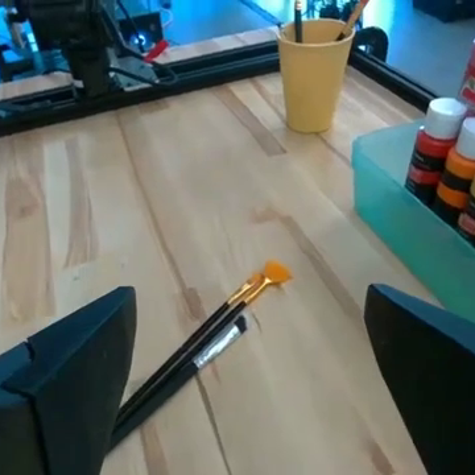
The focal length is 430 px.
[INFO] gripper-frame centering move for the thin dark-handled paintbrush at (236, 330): Right: 0.1cm, then down: 11.9cm.
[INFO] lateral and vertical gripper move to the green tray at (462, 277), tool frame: Right: 15.0cm, then down: 7.1cm.
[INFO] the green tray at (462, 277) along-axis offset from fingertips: 16.0cm.
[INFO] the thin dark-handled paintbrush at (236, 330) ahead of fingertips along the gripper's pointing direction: 17.1cm.
